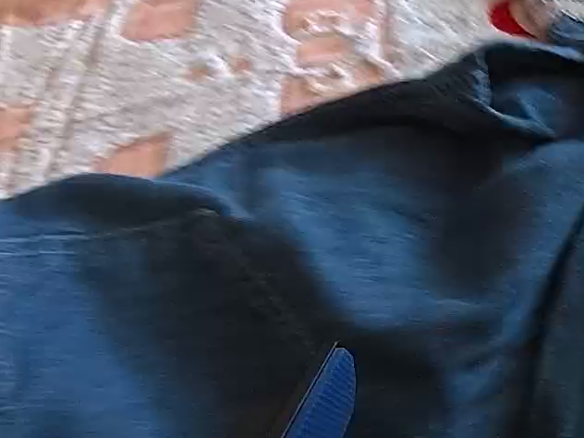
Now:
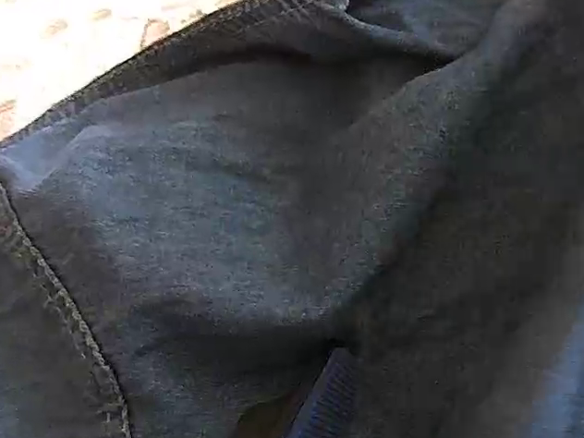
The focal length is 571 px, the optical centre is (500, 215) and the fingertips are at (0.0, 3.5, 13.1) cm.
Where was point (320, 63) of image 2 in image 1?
[453, 133]
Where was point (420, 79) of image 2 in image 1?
[540, 151]
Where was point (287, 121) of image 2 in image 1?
[436, 176]
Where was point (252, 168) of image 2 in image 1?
[413, 210]
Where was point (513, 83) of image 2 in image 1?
out of view
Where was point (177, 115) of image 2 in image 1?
[351, 165]
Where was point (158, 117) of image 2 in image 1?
[334, 166]
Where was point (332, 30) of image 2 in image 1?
[472, 114]
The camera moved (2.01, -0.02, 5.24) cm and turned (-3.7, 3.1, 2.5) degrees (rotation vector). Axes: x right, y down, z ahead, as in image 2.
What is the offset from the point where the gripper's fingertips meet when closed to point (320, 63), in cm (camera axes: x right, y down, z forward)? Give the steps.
Match in image 1: (453, 133)
Lens distortion: too large to triangulate
Estimated depth ≈ 13.4 cm
Right of the camera ≈ -4.5 cm
Down from the camera ≈ -3.8 cm
Offset = (right, down, depth) - fingertips = (-4.5, -3.8, 13.4) - (0.0, 3.5, 13.1) = (-4.5, -7.3, 0.3) cm
Is that point where the fingertips would close? no
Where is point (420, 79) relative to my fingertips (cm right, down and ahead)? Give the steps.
Match in image 1: (540, 151)
Lens distortion: small
Without the rotation = (540, 151) rotated by (3.7, -3.1, -2.5) degrees = (506, 112)
Shift in x = 506 - 420 = 86 px
Pixels from centre = 506 - 500 = 6 px
Depth = (focal length · move right - pixels from centre · move ahead) / shift = (571 · 2.01 - 6 · 5.24) / 86 = (1147.71 - 31.44) / 86 = 1116.27 / 86 = 13.0 cm
Right of the camera = (x - centre x) · depth / focal length = (420 - 500) · 13.0 / 571 = -1.8 cm
Down from the camera = (y - centre y) · depth / focal length = (79 - 215) · 13.0 / 571 = -3.1 cm
Offset = (right, down, depth) - fingertips = (-1.8, -3.1, 13.0) - (0.0, 3.5, 13.1) = (-1.8, -6.6, -0.1) cm
Is that point where the fingertips would close? no
